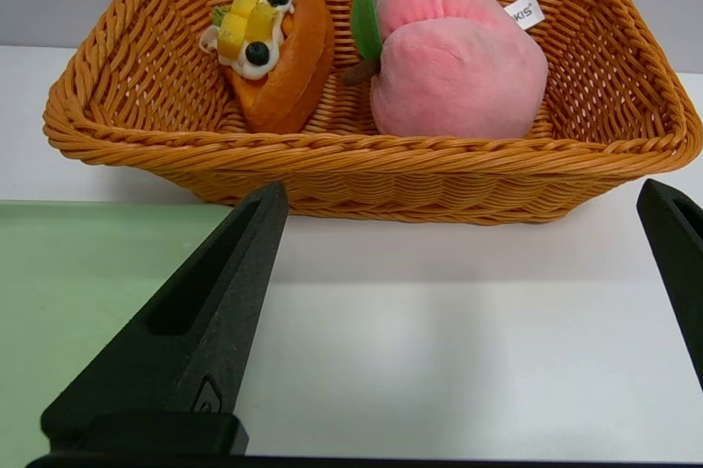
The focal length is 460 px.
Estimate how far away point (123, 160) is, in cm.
18.1
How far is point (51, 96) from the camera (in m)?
0.20
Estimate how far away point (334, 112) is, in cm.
31.5
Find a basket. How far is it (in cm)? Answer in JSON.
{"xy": [144, 113], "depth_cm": 23.6}
